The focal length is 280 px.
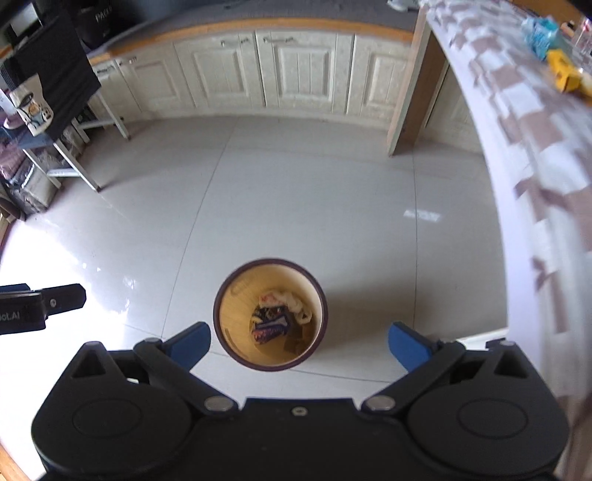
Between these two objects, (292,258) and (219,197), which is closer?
(292,258)

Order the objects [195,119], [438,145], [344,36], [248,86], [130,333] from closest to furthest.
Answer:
[344,36]
[130,333]
[248,86]
[438,145]
[195,119]

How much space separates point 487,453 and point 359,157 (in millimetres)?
1091

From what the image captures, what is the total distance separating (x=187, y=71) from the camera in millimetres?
889

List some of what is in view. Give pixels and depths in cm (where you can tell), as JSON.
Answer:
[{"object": "teal wrapper", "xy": [537, 27]}, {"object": "blue flowered bag", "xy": [270, 329], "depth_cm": 72.8}, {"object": "round bin", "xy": [229, 296], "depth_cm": 61.7}, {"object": "checkered table", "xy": [533, 122]}, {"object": "yellow box", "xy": [563, 74]}, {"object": "white plastic bag", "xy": [292, 300], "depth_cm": 74.4}]

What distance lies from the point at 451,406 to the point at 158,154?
1336mm

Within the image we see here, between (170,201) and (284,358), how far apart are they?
72.3 cm

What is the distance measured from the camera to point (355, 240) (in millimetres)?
893

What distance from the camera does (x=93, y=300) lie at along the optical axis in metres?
0.84

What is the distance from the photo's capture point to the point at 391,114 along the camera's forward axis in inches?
38.66

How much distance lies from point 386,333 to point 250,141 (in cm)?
90.3

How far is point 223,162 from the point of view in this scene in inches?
40.66

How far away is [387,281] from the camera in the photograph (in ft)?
2.75

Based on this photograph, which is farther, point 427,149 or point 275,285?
point 427,149

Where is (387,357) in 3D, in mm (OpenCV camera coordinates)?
(251, 299, 752)

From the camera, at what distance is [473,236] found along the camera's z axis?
0.88 metres

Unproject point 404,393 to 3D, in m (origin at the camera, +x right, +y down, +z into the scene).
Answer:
(0.026, 0.035, 0.060)

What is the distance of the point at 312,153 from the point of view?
103.3cm
